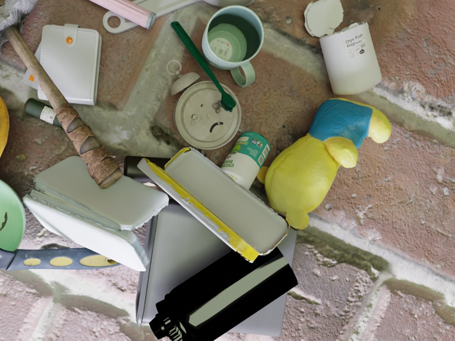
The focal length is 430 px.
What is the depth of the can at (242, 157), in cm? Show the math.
Opposite edges: (260, 134), (233, 179)
Actual size across the view ≈ 8.3 cm
Size in pixels = √((260 − 233)² + (179 − 134)²) = 52 px
Distance from the camera = focal length × actual size / size in pixels = 430 × 8.3 / 52 = 68.6 cm
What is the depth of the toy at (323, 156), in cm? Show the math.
Opposite edges: (368, 105), (272, 209)
Actual size across the view ≈ 21.5 cm
Size in pixels = √((368 − 272)² + (209 − 105)²) = 142 px
Distance from the camera = focal length × actual size / size in pixels = 430 × 21.5 / 142 = 65.1 cm
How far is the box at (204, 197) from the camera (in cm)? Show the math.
Opposite edges: (145, 159), (264, 255)
Actual size across the view ≈ 20.9 cm
Size in pixels = √((264 − 145)² + (255 − 159)²) = 153 px
Distance from the camera = focal length × actual size / size in pixels = 430 × 20.9 / 153 = 58.7 cm
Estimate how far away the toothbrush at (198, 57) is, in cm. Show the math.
Opposite edges: (171, 23), (232, 109)
Actual size across the view ≈ 16.0 cm
Size in pixels = √((232 − 171)² + (109 − 23)²) = 105 px
Distance from the camera = focal length × actual size / size in pixels = 430 × 16.0 / 105 = 65.5 cm
